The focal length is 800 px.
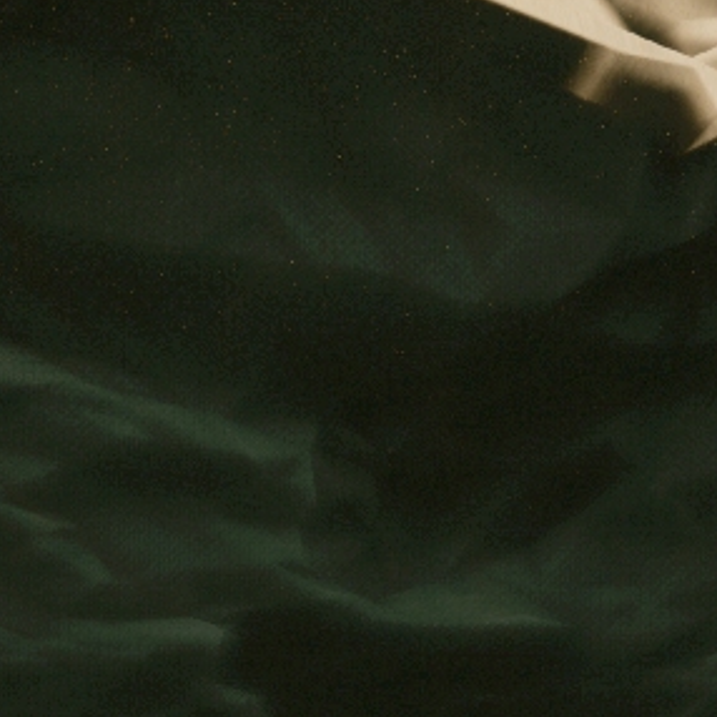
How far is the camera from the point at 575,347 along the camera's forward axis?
643cm

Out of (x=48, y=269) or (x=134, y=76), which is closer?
(x=134, y=76)

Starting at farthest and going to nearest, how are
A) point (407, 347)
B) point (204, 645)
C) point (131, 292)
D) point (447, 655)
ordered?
point (204, 645)
point (447, 655)
point (407, 347)
point (131, 292)

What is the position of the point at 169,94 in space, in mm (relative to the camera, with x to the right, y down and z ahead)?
(-1081, -1478, 4486)

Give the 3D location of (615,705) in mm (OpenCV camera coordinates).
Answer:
(3076, 4240, 9912)

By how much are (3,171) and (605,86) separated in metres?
3.83

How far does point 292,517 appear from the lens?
7589 mm

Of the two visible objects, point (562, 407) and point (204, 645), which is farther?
point (204, 645)

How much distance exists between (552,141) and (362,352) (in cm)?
200

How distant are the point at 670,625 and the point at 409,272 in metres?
5.85

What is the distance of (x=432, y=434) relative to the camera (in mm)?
6516

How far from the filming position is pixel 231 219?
526 cm

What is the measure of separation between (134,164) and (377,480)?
3292 mm

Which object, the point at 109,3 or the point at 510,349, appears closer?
the point at 109,3

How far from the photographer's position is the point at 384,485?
21.9 ft

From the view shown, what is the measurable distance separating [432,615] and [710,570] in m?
2.88

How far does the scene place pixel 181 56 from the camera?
173 inches

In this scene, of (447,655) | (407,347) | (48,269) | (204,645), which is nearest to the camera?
(48,269)

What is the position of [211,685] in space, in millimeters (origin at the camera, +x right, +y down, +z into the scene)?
(-2061, 4533, 10770)

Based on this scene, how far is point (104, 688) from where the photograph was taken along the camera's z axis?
10093 mm

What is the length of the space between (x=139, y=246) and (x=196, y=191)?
1.78 ft

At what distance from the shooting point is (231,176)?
5010mm

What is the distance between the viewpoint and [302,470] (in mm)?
7102
